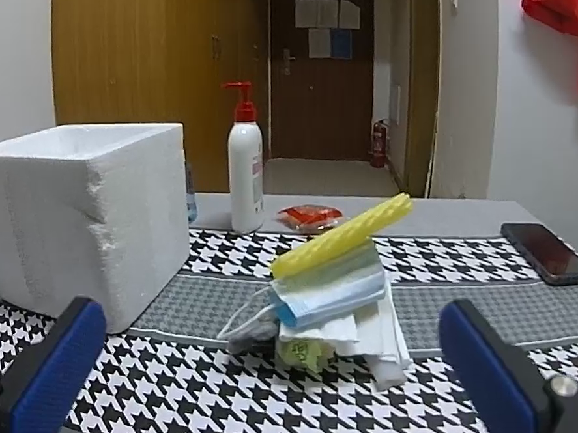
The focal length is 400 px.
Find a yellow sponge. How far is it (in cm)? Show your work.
Pixel: (346, 232)
Opposite edges: (272, 276), (413, 203)
Size in pixels = √((413 - 272)² + (276 - 203)²) = 159 px
True size ≈ 12.1 cm
Distance = focal length · true size / size in pixels = 400 · 12.1 / 159 = 30.4 cm
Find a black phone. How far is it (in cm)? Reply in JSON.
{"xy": [545, 253], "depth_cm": 41.4}
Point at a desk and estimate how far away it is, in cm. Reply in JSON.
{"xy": [271, 413], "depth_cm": 24.2}
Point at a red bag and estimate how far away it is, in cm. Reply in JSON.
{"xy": [573, 15], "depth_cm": 101.1}
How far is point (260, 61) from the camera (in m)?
3.497
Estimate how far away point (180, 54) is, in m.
1.687
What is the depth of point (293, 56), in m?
3.889
